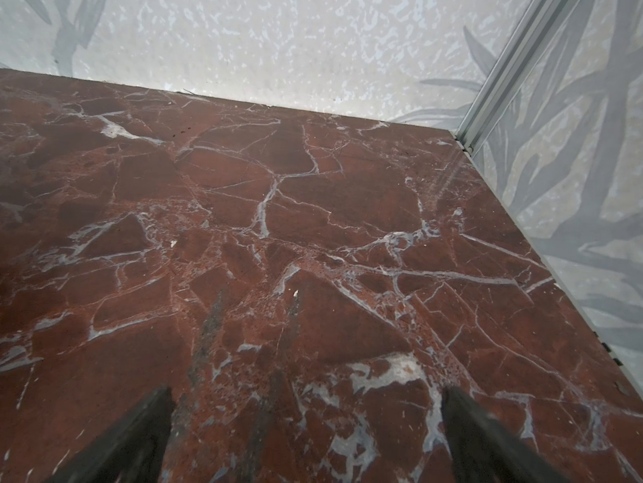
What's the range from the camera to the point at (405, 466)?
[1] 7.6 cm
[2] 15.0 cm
2
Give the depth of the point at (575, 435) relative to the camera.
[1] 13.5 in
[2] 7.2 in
2
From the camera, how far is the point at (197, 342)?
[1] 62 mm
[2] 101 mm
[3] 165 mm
3
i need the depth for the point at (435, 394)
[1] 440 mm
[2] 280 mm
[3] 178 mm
3
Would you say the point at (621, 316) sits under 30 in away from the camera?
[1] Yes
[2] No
1
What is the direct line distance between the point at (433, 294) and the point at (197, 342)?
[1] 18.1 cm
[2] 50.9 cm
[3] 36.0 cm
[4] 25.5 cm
1
